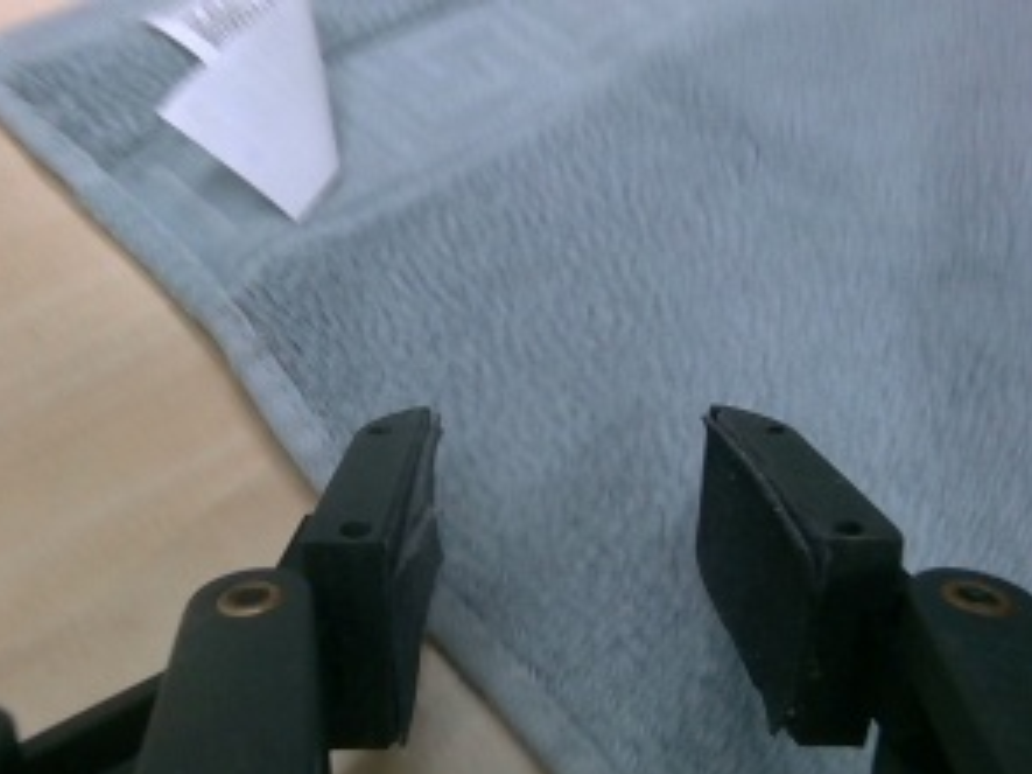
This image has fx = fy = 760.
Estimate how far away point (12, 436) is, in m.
0.122
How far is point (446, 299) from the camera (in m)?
0.137
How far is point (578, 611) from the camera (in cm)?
10.1
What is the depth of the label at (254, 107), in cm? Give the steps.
Real span ≈ 3.5 cm
Endpoints: (163, 119), (327, 99)
Apparent span = √((327 - 163)² + (119 - 99)²) = 165 px
Depth = focal length × real span / apparent span = 760 × 3.5 / 165 = 16.1 cm
